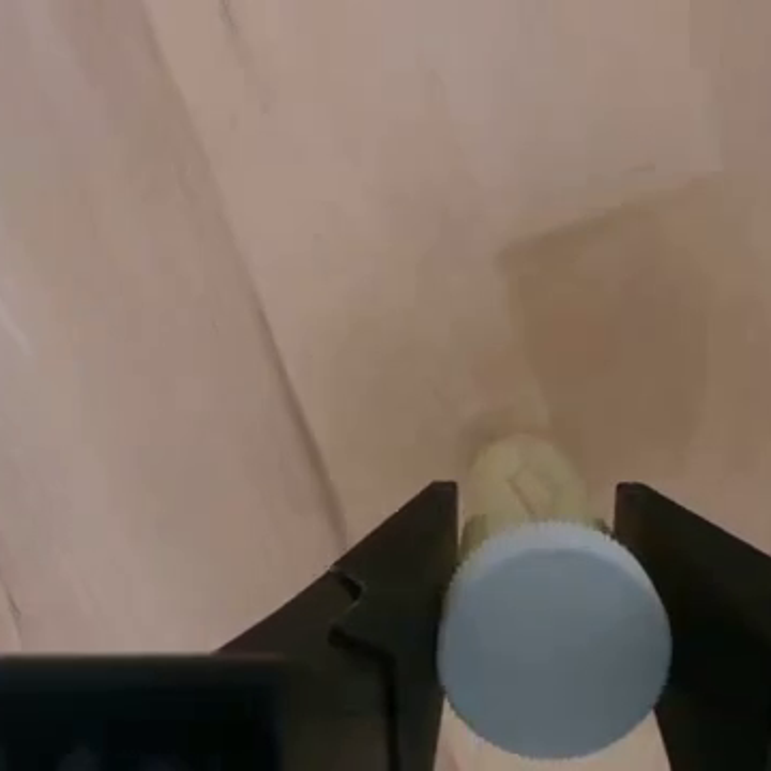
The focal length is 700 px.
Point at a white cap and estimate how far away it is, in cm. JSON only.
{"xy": [555, 611], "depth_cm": 7.0}
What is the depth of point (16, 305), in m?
0.13
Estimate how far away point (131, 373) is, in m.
0.13
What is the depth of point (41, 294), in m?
0.13
